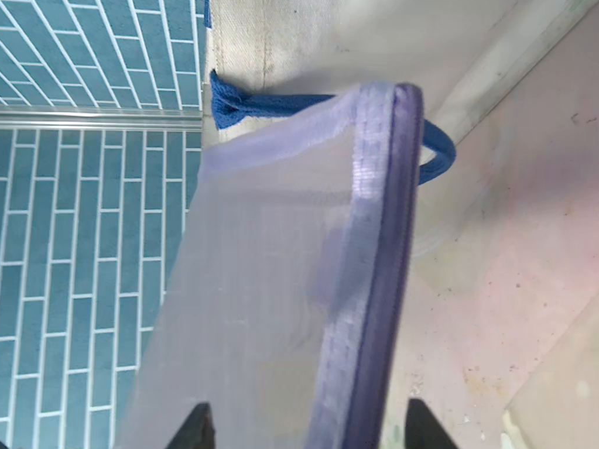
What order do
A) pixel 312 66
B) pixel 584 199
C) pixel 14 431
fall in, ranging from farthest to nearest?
pixel 14 431 > pixel 584 199 > pixel 312 66

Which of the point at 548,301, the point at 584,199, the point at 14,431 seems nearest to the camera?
the point at 584,199

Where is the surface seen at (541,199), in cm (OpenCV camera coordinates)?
(17.0, -1.7, 27.9)

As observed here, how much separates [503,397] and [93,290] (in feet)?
2.330

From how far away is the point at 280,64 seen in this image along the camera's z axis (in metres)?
0.209

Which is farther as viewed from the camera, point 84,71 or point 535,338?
point 84,71

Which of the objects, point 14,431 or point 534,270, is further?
point 14,431

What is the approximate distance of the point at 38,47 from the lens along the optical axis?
1.930ft

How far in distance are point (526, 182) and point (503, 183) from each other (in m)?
0.023

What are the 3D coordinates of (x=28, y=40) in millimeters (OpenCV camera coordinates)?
(-405, -257, 570)

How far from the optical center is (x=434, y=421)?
0.284 feet

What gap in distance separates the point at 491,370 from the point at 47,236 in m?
0.774

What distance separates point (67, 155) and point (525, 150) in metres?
0.809

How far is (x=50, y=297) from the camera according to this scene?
2.458 ft

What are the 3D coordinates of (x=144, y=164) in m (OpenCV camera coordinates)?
(-0.324, -0.119, 0.819)

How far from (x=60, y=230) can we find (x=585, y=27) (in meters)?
0.841

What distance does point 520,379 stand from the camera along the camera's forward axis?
313mm

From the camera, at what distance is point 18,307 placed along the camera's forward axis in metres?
0.735

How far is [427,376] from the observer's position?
450 millimetres

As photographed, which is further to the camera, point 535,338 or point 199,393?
point 535,338

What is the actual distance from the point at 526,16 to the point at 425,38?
0.075 m

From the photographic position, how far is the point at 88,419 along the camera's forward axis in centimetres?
74.0

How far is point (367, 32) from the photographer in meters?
0.214
